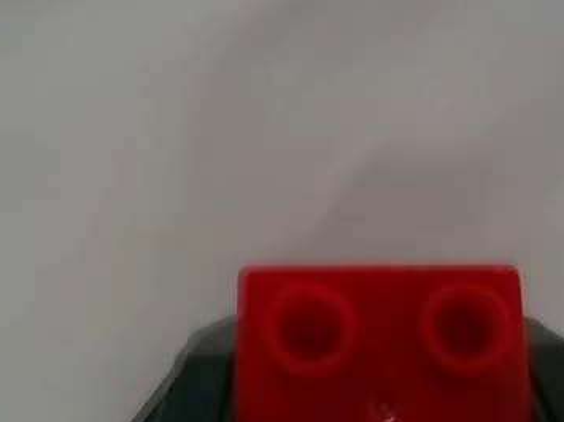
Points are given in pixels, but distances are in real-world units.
* **dist the point at (491, 162) to the point at (240, 389):** 7.9 cm
* **the point at (464, 413) distance from lens:** 6.3 cm
* **the point at (409, 391) z-depth:** 6.4 cm
* **excess range of the point at (491, 162) relative to the point at (240, 389):** 5.7 cm
* **the point at (410, 394) distance from viewpoint:** 6.4 cm
* **the point at (237, 394) range from camera:** 6.7 cm
